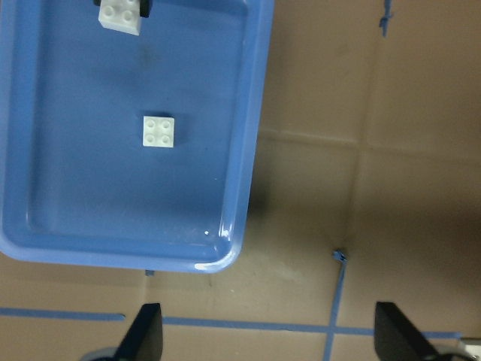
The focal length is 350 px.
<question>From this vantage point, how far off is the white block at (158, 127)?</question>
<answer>373 mm</answer>
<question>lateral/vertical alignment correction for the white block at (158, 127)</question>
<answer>left by 104 mm, up by 91 mm</answer>
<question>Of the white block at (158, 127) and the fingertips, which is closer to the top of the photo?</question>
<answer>the white block at (158, 127)</answer>
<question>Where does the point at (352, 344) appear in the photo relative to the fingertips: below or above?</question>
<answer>below</answer>
